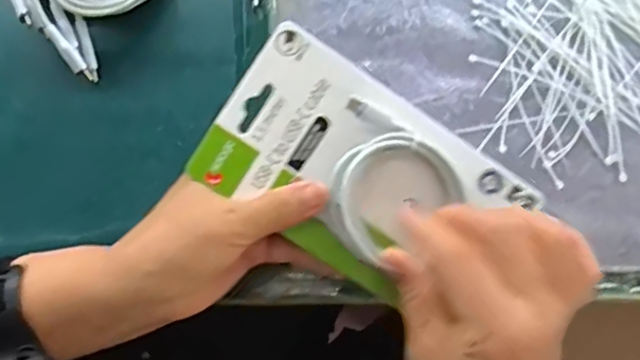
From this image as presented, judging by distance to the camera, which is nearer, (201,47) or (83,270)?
(83,270)

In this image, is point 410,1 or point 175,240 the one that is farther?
point 410,1

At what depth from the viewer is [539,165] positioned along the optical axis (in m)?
0.40

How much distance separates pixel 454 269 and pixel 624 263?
0.16 m

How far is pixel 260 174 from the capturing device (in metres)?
0.35

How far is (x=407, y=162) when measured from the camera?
0.35m

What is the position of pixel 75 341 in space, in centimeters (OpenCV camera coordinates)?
(-13.2, 8.7, 33.7)

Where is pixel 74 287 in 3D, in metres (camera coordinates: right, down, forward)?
(-0.126, 0.055, 0.321)

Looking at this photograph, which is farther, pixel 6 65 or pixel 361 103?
pixel 6 65

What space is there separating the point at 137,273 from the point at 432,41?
247 mm

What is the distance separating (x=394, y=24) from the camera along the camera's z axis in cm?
43.1

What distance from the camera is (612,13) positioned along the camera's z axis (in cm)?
41.9

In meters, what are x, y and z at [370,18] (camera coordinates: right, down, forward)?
(0.035, -0.112, 0.432)

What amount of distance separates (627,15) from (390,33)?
158mm

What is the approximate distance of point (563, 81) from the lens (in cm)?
41.3

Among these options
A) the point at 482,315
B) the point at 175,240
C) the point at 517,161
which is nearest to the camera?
the point at 482,315

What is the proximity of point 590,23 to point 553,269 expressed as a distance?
20.1 centimetres

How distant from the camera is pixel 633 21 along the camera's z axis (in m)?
0.42

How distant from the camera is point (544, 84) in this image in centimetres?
41.3

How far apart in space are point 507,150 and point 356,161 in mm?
119

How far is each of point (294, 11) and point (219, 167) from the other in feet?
0.48

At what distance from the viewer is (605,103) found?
407 millimetres

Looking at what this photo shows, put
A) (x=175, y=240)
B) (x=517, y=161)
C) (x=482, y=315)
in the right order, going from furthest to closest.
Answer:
(x=517, y=161), (x=175, y=240), (x=482, y=315)
